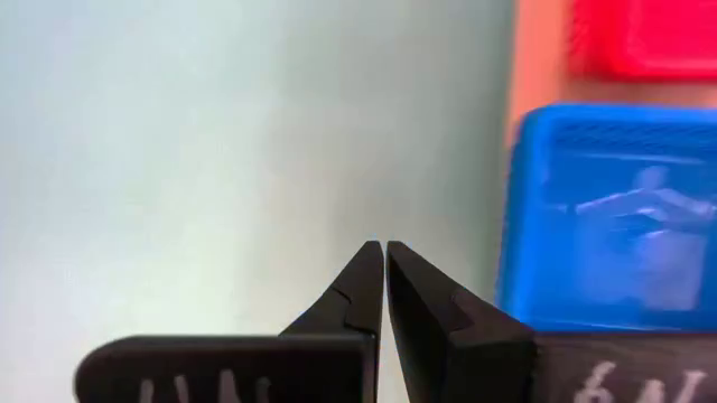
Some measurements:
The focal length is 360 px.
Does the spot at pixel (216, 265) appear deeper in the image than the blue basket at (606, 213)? yes
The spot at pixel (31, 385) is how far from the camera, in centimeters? ~28.8 cm
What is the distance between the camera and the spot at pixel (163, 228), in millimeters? ~266 mm
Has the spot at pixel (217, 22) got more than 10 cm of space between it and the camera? yes
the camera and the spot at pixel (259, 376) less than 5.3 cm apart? yes
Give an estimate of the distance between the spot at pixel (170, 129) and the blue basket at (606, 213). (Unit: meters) ~0.290 m
